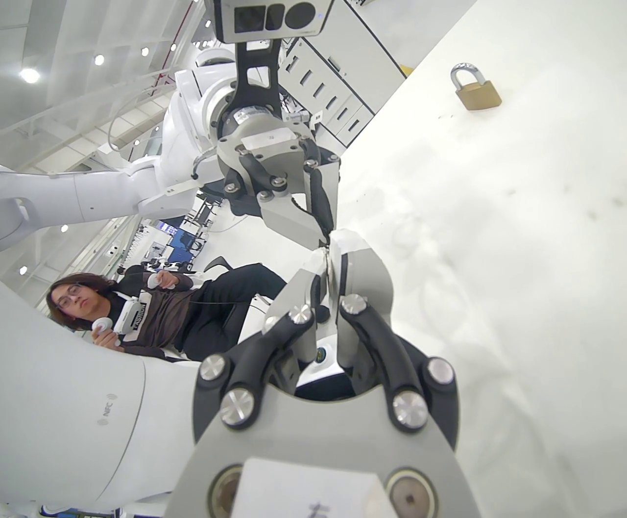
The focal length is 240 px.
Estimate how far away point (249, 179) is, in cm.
15.9
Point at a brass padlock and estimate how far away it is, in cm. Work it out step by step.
Pixel: (477, 96)
Endpoints: (458, 97), (485, 80)
Apparent size = √((485 - 458)² + (97 - 80)²) = 32 px
Physical size ≈ 3.6 cm
Depth = focal length × physical size / apparent size = 240 × 3.6 / 32 = 27.0 cm
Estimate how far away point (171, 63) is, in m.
5.214
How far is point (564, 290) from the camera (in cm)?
14.8
